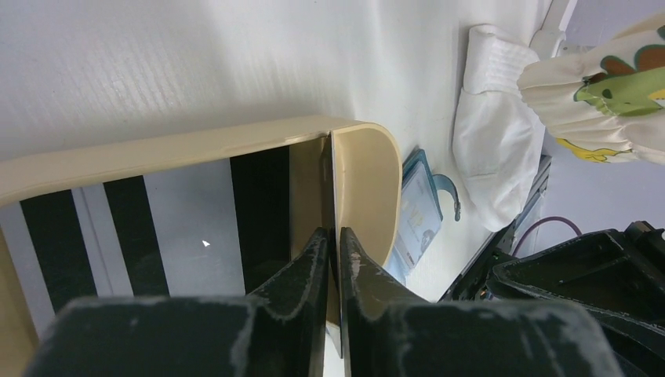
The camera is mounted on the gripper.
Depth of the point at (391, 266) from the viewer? approx. 28.6 centimetres
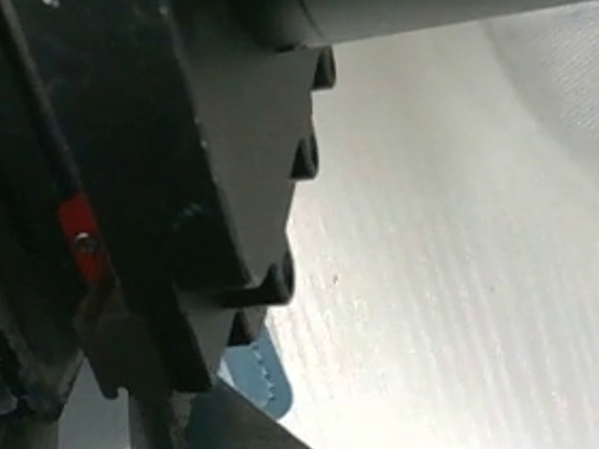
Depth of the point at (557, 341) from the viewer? approx. 19.3 centimetres
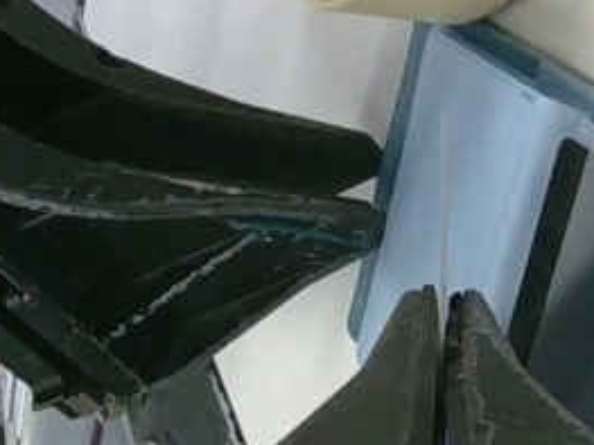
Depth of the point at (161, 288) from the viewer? approx. 25.9 centimetres
